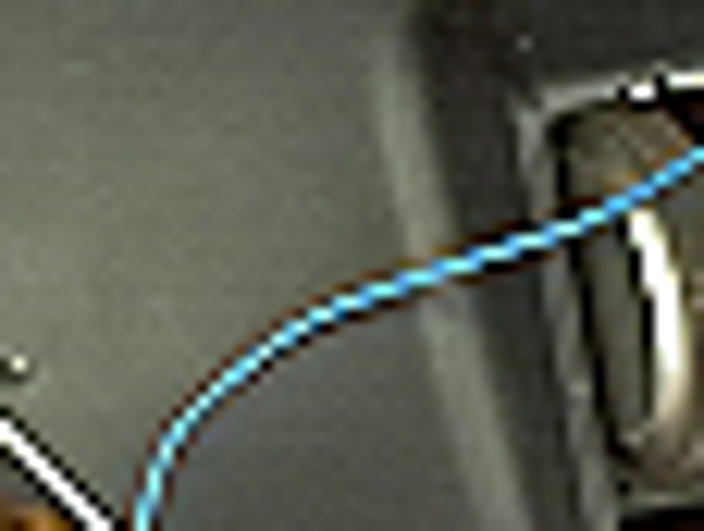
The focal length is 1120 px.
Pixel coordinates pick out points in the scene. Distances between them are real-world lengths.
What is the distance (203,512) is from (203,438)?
0.024 metres

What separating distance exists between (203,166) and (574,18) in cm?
15.9

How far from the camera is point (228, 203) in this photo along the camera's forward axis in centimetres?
39.1

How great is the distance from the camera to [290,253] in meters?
0.391

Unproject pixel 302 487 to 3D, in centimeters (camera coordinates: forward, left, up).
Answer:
(38.3, 1.6, -7.5)

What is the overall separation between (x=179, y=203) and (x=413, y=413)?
0.356 ft

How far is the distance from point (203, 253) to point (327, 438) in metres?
0.076

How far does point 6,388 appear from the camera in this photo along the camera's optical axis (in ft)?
1.239

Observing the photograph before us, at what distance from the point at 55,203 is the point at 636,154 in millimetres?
194

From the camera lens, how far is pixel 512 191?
1.276 feet

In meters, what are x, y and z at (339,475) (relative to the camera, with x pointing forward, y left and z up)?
(0.384, 0.004, -0.071)

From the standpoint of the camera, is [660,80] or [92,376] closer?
[92,376]

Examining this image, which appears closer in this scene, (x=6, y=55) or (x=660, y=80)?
(x=6, y=55)

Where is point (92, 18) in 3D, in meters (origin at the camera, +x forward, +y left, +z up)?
(0.393, 0.089, 0.086)

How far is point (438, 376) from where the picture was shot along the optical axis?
15.30 inches

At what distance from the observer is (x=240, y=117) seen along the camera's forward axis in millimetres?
394

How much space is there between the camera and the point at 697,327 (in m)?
0.317

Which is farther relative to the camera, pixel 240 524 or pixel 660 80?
pixel 660 80

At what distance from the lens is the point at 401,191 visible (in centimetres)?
39.6

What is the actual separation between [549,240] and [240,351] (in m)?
0.115

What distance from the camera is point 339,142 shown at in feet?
1.300
